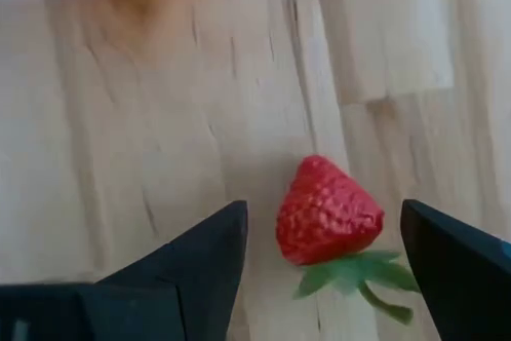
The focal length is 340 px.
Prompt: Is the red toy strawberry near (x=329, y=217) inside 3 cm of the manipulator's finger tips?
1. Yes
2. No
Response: 1

